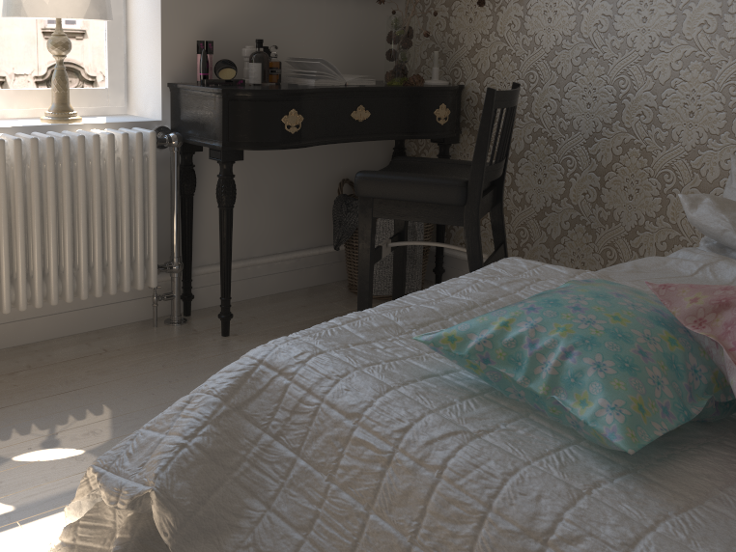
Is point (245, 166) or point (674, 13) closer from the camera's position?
point (674, 13)

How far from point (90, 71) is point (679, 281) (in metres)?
2.07

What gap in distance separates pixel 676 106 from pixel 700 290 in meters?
1.70

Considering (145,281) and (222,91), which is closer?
(222,91)

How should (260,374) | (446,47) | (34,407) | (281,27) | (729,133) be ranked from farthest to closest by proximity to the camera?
(446,47) > (281,27) > (729,133) > (34,407) > (260,374)

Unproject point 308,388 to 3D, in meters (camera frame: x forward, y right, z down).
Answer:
(1.27, -0.09, 0.16)

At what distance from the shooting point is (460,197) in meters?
2.47

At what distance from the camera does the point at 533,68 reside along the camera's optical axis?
303cm

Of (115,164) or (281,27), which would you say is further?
(281,27)

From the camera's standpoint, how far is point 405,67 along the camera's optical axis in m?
3.17

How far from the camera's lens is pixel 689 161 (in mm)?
2652

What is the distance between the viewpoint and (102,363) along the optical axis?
8.51 ft

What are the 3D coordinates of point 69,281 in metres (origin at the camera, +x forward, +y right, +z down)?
(2.61, -0.92, 0.02)

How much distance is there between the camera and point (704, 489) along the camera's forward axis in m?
0.97

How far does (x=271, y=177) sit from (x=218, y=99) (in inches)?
24.9

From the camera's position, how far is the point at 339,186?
3.37 meters

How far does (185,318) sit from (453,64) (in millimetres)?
1422

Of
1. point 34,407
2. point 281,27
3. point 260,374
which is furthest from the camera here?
point 281,27

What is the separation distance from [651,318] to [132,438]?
0.82 meters

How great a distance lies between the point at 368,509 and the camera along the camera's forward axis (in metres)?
1.12

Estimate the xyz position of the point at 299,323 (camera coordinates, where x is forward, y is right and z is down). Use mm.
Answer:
(3009, -239, 164)

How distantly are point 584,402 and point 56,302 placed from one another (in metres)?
1.97

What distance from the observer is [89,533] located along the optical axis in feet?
4.75
